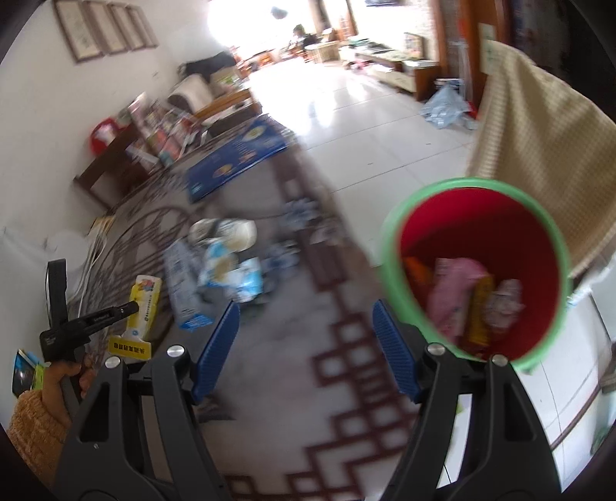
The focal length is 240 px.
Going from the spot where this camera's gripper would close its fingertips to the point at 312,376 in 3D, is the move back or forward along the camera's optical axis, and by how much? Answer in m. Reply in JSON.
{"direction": "forward", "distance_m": 0.095}

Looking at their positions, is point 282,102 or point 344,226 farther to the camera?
point 282,102

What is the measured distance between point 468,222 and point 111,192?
4.352 feet

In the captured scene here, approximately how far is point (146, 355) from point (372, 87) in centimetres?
304.7

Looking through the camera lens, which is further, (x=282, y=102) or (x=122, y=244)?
(x=282, y=102)

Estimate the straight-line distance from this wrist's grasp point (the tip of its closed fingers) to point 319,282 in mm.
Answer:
162

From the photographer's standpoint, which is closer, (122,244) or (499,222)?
(499,222)

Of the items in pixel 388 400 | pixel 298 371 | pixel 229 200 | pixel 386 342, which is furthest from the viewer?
pixel 229 200

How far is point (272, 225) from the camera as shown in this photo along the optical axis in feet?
1.207

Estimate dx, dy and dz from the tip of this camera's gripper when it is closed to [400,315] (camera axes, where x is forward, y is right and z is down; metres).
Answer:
(0.049, 0.077, 0.025)

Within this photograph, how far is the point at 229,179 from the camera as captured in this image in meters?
0.485

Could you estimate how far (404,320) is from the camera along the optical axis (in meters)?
0.175

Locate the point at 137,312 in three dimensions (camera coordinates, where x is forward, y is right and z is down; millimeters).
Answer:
(284, -258, 108)

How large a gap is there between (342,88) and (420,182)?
1966 millimetres

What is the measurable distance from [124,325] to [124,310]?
150 mm

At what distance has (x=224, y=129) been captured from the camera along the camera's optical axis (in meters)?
1.858

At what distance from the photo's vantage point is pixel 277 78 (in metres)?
3.467

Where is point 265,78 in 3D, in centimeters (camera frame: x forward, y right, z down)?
(370.6, -78.1, -312.7)

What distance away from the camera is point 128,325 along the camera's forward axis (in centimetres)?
26.6

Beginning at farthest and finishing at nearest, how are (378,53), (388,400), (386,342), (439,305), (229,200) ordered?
(378,53) > (229,200) > (439,305) > (388,400) > (386,342)

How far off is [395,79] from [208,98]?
214.2 cm

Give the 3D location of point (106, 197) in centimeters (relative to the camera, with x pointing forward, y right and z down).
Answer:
(79.6, -92.6, -20.5)

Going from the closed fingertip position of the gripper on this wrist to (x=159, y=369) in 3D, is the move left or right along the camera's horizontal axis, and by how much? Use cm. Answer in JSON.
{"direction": "left", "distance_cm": 5.1}

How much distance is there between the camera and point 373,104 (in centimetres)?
203.7

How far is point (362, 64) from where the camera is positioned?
2.442m

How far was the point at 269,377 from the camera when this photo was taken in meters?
0.235

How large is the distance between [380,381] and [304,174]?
1.157 ft
